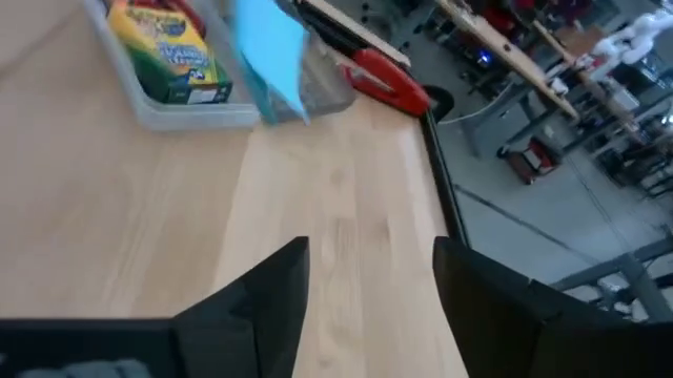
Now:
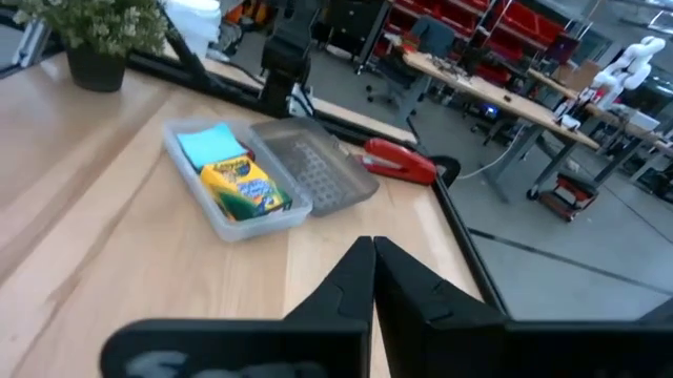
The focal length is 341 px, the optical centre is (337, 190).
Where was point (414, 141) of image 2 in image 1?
[409, 66]
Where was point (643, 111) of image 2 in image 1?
[628, 90]
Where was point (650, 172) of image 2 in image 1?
[609, 152]
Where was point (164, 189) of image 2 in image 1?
[84, 49]
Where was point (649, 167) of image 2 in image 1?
[610, 147]
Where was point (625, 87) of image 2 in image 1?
[622, 61]
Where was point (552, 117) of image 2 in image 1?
[544, 77]
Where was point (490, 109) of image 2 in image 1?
[484, 58]
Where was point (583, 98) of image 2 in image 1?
[579, 63]
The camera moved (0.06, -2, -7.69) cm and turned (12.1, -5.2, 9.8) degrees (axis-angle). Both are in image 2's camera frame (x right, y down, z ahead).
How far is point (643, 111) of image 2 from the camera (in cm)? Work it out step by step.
Same point in image 1: (628, 90)
Lens distortion: small
With the camera's turn undone = (628, 90) rotated by (-12.1, 5.2, -9.8) degrees = (651, 108)
Disparity in x = 651 - 643 = 8 px, too small to triangulate
Depth by eye ≈ 316.9 cm
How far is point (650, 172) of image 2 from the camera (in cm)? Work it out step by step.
Same point in image 1: (609, 152)
Lens distortion: small
With the camera's turn undone = (609, 152) rotated by (-12.1, 5.2, -9.8) degrees = (653, 172)
Disparity in x = 653 - 650 = 3 px, too small to triangulate
Depth by eye ≈ 470.3 cm
